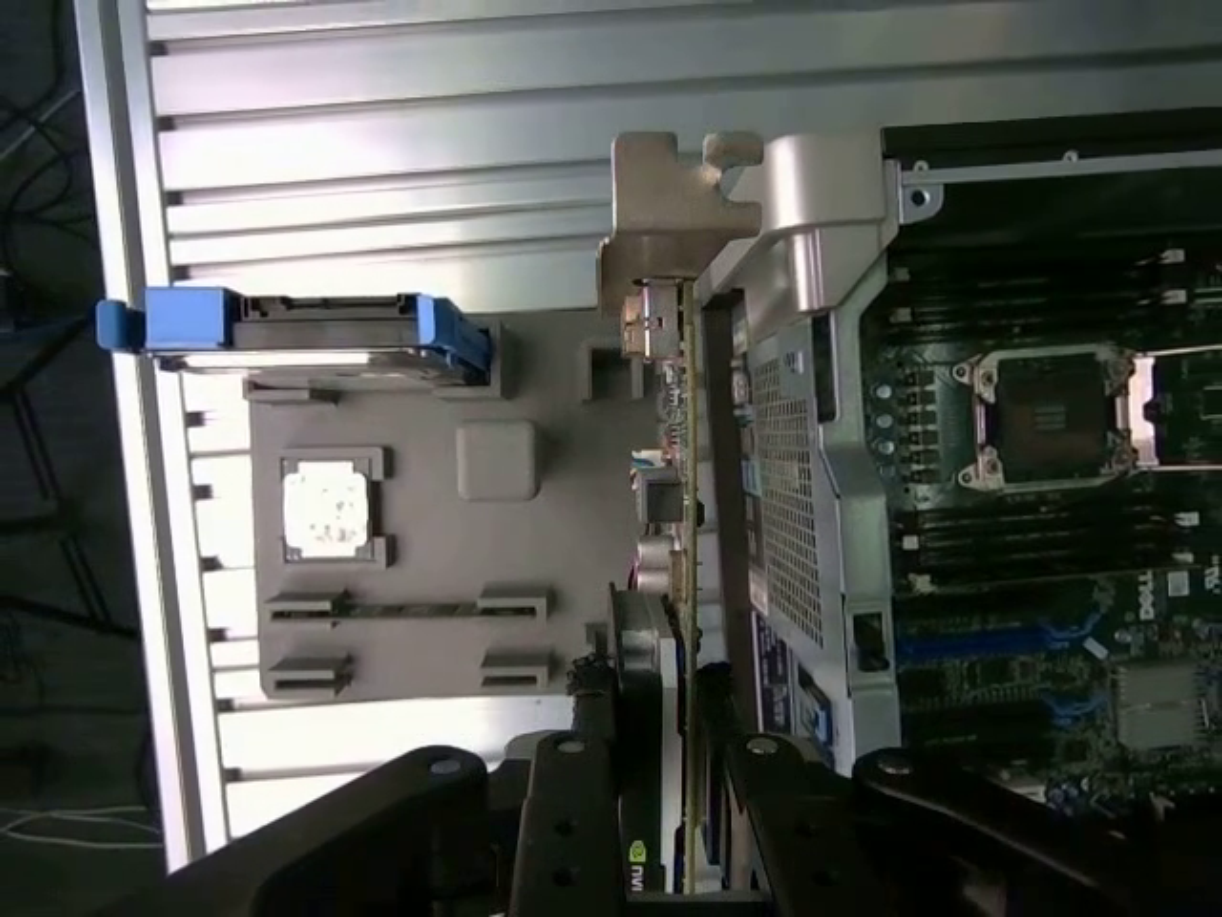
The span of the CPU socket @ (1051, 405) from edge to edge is 81 mm.
